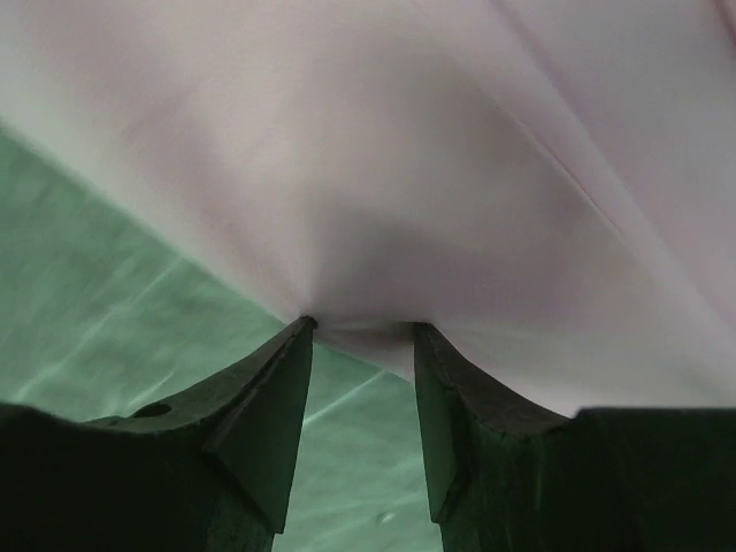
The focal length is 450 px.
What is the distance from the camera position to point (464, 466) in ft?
0.204

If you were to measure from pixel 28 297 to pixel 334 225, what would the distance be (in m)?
0.105

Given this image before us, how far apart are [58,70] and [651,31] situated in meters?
0.136

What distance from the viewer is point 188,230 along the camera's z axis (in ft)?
0.427

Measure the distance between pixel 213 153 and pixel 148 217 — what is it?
0.029m

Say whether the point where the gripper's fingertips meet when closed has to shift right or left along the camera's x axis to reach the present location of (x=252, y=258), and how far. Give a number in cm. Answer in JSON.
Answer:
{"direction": "left", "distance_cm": 3.2}

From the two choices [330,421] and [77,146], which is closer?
[77,146]

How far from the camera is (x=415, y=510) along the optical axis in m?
0.222

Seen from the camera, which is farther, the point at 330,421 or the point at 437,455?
the point at 330,421

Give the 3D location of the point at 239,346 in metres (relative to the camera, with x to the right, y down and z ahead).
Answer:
(-0.048, 0.025, 0.157)

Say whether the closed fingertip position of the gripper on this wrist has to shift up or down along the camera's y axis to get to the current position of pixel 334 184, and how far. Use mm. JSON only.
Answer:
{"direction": "up", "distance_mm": 42}

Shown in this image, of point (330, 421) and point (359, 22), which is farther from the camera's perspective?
point (330, 421)

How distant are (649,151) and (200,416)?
0.393ft

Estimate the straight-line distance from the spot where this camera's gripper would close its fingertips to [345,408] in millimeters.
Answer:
44

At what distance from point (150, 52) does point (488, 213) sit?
9.2 centimetres

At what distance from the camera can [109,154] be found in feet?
0.383

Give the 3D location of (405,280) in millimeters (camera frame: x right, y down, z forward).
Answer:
(9, 2, 139)

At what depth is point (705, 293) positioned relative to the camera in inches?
5.56

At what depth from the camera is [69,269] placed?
0.139m

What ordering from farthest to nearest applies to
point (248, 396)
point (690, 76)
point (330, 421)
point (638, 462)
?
point (330, 421), point (690, 76), point (248, 396), point (638, 462)

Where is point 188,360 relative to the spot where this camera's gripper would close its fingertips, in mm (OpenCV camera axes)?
(-62, 13, 12)

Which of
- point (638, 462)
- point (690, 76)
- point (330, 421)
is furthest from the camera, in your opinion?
point (330, 421)

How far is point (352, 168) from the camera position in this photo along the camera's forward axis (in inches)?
4.65

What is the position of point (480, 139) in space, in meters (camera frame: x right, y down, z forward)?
(0.026, -0.034, 0.113)

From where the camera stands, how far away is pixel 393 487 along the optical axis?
210 mm

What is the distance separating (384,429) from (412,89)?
0.132 m

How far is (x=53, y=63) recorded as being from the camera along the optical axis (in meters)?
0.104
